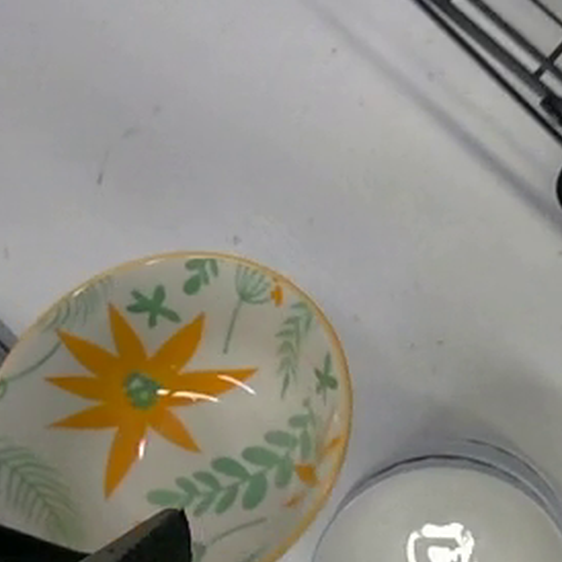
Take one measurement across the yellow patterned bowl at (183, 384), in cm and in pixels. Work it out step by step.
True size ≈ 11.7 cm
Edge pixels: (17, 346), (334, 481)
Apparent size = √((334 − 17)² + (481 − 346)²) = 345 px
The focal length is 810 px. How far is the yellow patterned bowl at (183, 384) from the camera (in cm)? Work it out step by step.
Depth = focal length × true size / apparent size = 810 × 11.7 / 345 = 27.5 cm
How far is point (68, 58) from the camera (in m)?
0.492
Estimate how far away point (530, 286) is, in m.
0.443
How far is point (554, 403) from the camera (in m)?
0.447
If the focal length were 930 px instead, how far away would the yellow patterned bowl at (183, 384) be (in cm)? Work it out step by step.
Depth = focal length × true size / apparent size = 930 × 11.7 / 345 = 31.5 cm
